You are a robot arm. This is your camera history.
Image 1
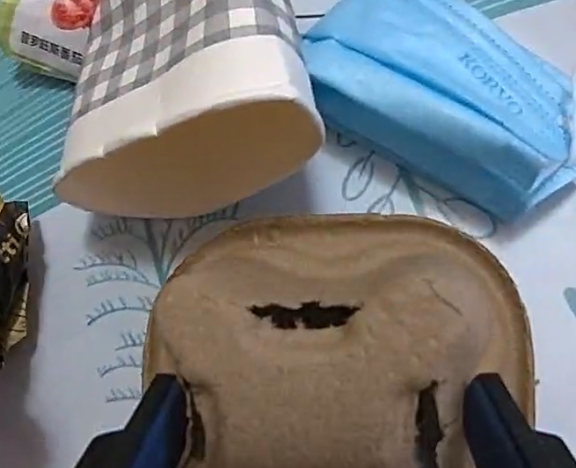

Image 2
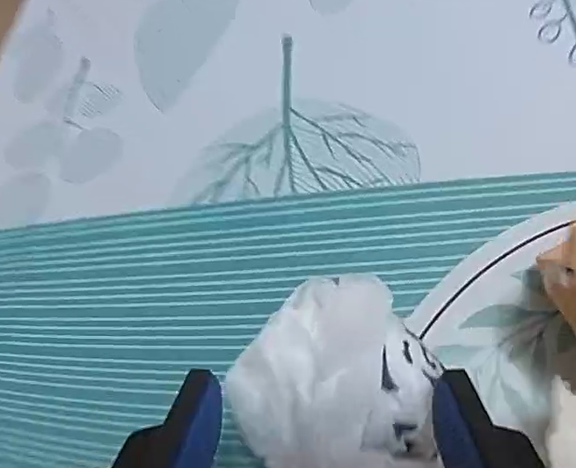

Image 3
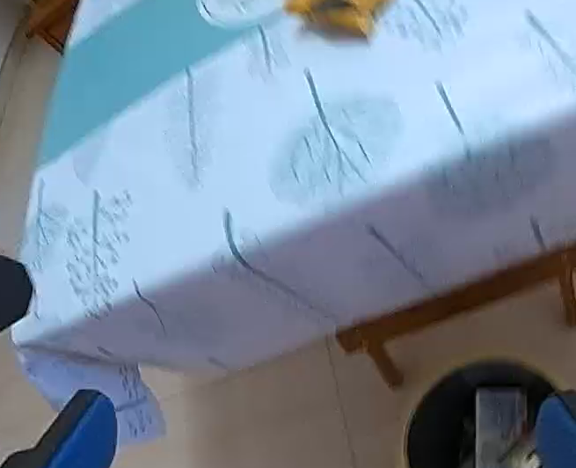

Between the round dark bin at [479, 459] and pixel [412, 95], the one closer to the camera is pixel [412, 95].
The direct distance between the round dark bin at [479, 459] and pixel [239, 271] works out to 54.5 centimetres.
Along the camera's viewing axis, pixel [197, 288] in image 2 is 20.2 centimetres out.
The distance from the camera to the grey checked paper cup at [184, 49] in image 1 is 12.1 centimetres.
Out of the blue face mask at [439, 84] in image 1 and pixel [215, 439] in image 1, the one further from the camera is the blue face mask at [439, 84] in image 1.
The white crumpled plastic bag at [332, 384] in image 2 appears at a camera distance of 12.5 centimetres.
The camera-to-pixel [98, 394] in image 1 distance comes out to 16.3 centimetres.
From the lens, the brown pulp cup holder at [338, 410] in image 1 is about 10.2 centimetres away.
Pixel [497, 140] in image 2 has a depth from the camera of 19.0 centimetres.
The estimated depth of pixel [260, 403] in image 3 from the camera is 105.7 centimetres.
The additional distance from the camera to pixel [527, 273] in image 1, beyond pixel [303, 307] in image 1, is 2.3 centimetres.
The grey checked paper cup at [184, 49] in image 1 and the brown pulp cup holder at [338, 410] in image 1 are 8.8 centimetres apart.
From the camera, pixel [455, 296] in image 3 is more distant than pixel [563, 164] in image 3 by 47.1 centimetres.
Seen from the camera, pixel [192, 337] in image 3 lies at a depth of 45.4 centimetres.
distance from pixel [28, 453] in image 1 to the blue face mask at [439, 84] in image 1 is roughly 17.9 centimetres
